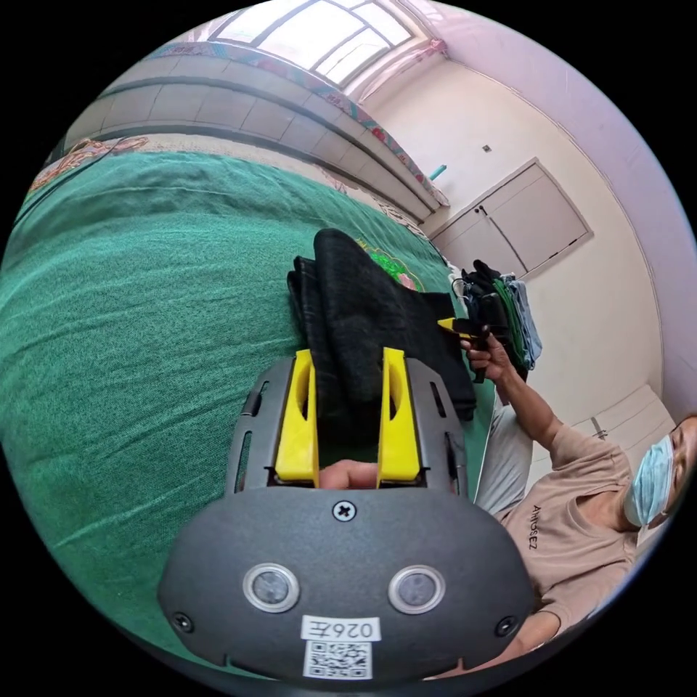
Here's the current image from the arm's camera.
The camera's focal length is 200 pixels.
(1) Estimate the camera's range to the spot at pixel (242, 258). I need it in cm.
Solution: Around 23.6 cm
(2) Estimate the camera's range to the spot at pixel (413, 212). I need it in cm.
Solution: Around 245.2 cm
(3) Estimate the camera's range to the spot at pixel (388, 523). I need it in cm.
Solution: Around 4.3 cm
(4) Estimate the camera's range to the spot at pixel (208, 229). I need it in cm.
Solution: Around 22.1 cm
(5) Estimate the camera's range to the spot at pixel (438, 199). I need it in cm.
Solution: Around 233.4 cm
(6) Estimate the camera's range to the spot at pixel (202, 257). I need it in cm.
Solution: Around 19.7 cm
